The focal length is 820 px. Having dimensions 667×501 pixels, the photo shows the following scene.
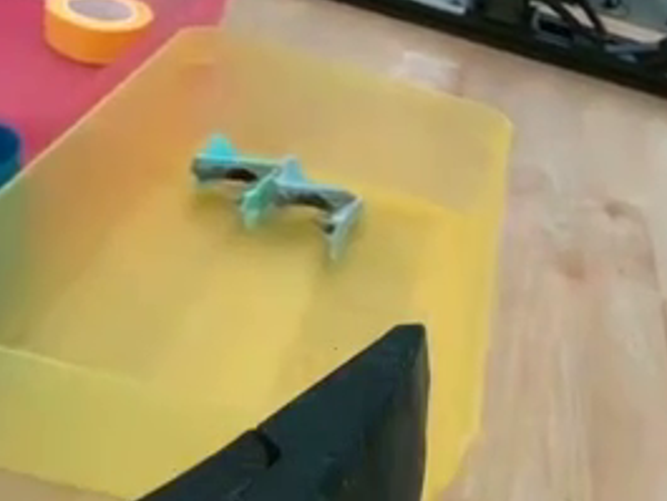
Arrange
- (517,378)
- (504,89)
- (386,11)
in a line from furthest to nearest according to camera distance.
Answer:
(386,11)
(504,89)
(517,378)

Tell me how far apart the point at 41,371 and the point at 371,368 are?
197mm

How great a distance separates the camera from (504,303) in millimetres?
420

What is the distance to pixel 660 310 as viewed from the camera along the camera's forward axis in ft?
1.427

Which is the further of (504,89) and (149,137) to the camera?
(504,89)

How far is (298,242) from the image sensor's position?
0.432m

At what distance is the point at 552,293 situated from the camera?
1.422 ft

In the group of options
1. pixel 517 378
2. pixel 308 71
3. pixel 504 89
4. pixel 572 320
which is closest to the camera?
pixel 517 378

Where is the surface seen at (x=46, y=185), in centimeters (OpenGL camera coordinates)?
(-11.0, 2.6, -34.9)

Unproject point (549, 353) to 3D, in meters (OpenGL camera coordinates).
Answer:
(0.107, -0.051, -0.394)

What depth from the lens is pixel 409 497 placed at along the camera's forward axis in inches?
3.72

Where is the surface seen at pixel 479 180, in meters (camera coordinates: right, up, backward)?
(0.083, 0.040, -0.453)

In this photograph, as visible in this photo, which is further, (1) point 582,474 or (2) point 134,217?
(2) point 134,217

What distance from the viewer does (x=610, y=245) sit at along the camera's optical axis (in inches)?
18.82

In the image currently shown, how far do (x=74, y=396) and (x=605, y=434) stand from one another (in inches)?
8.63

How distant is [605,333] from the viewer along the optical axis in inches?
16.23

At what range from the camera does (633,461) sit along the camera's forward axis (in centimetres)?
34.5

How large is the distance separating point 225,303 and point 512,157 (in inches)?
9.60

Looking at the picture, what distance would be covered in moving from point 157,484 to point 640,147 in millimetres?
440

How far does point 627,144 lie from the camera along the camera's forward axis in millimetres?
588

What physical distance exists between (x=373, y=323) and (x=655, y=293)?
0.174 meters

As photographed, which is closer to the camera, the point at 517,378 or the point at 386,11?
the point at 517,378

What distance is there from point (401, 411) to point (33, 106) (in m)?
0.450
